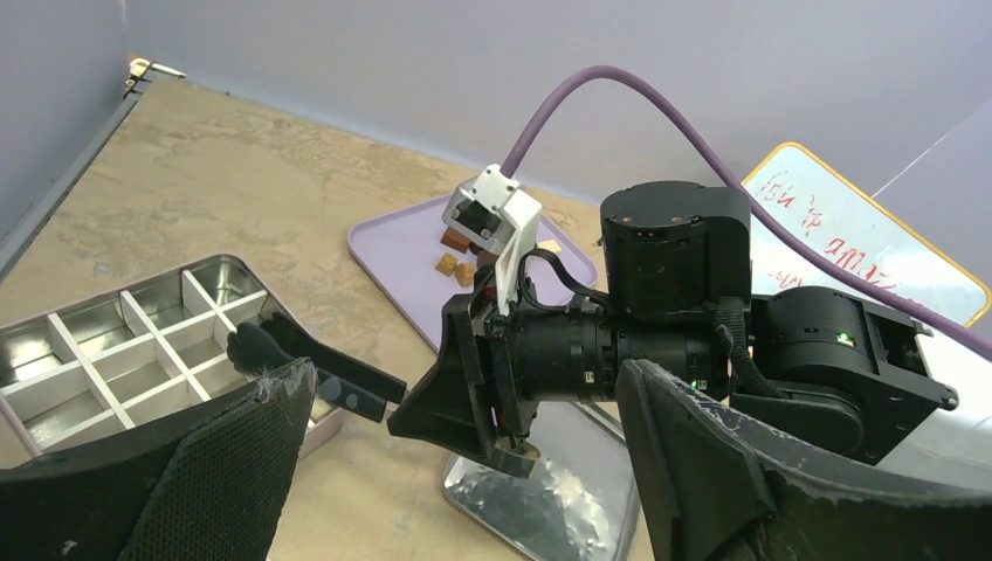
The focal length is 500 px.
gripper to the compartment box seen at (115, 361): go left or go right?
Answer:
I'm going with left.
Is the compartment box still farther away than 200 millimetres along the line the tool tip is pointing?
Answer:
nope
